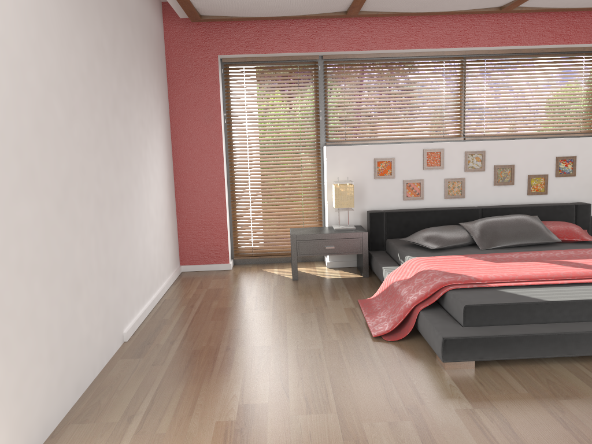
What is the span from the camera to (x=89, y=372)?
2.71 metres

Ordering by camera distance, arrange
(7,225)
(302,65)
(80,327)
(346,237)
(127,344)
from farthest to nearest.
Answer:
(302,65) > (346,237) > (127,344) > (80,327) > (7,225)

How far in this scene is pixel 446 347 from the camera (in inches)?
106

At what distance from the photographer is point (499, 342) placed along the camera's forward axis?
2.70m

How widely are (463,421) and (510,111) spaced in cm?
396

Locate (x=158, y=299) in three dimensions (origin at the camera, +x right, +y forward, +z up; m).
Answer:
(-1.12, 4.18, -0.63)

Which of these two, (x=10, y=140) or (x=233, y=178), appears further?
(x=233, y=178)

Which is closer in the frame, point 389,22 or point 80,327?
point 80,327

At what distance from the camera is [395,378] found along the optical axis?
8.74ft

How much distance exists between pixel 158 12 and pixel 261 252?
2.51 meters

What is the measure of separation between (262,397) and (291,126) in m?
3.26

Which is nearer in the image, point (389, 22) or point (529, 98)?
point (389, 22)

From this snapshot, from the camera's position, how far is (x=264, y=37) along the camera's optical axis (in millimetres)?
4891

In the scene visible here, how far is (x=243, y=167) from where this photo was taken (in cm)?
524

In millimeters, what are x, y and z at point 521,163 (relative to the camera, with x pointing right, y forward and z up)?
(2216, 5044, 572)

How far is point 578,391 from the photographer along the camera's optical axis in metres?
2.46

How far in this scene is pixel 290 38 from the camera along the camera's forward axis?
4902 mm

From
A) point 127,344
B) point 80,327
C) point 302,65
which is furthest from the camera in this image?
point 302,65

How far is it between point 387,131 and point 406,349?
9.12ft

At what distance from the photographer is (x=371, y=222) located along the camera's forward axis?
4892mm

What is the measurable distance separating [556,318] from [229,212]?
333cm

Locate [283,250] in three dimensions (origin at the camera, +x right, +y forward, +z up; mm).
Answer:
(-130, 5377, -294)

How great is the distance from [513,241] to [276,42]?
2813 mm
